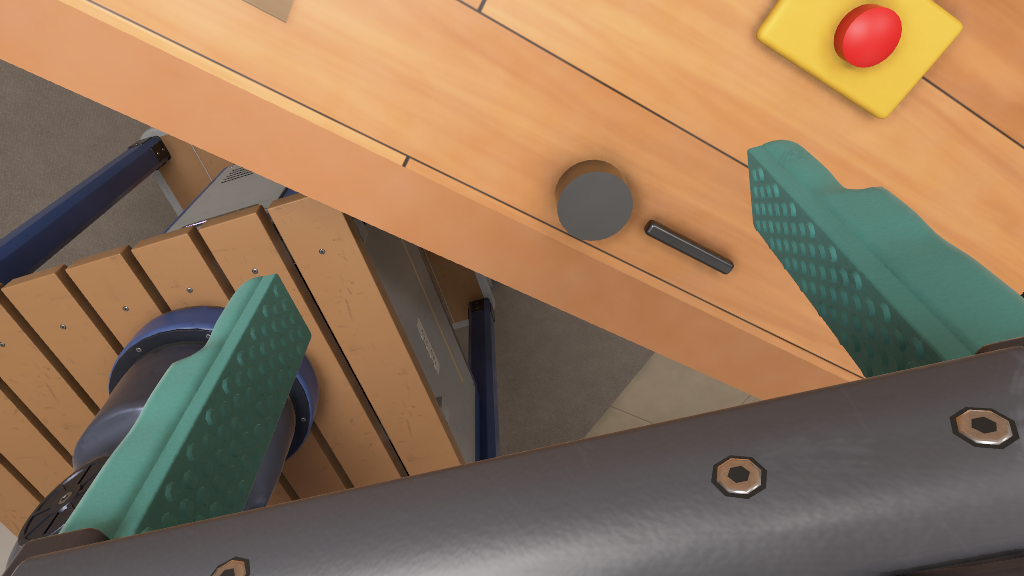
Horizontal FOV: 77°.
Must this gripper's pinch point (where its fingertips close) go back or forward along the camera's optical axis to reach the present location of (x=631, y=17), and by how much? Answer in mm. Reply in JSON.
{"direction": "forward", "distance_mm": 305}

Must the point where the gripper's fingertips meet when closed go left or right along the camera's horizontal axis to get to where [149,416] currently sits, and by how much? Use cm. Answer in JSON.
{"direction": "left", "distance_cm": 6.6}

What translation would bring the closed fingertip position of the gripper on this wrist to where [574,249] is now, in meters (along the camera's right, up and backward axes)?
(0.054, 0.024, -0.404)

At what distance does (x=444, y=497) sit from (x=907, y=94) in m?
0.556

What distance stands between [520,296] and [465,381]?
1.955 feet

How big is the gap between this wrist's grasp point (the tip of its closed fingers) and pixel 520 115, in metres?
0.362

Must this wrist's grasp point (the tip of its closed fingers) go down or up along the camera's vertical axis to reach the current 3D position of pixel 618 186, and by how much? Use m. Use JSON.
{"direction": "up", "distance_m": 0.070}

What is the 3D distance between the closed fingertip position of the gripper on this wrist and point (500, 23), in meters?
0.353

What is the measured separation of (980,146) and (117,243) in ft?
5.425

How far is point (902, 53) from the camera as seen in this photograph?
18.31 inches

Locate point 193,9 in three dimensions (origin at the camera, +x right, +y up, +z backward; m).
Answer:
(-0.220, 0.193, -0.445)

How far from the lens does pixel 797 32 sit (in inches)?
17.91

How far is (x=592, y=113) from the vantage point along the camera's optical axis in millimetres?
493

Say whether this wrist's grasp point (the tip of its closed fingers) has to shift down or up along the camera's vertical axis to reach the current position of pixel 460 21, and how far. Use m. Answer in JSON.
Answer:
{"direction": "up", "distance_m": 0.179}

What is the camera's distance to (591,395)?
183.1 cm

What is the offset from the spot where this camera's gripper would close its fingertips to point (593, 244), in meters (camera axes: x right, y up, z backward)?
(0.070, 0.028, -0.402)

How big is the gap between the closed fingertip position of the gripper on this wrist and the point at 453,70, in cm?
35.7

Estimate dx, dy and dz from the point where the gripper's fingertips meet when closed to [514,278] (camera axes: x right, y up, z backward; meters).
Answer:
(0.002, -0.001, -0.418)

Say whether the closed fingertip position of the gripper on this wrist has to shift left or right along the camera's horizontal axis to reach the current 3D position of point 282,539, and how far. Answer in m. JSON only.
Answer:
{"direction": "left", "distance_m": 0.024}

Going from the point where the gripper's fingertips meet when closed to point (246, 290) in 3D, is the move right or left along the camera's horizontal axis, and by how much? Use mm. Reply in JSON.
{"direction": "left", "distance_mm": 61}
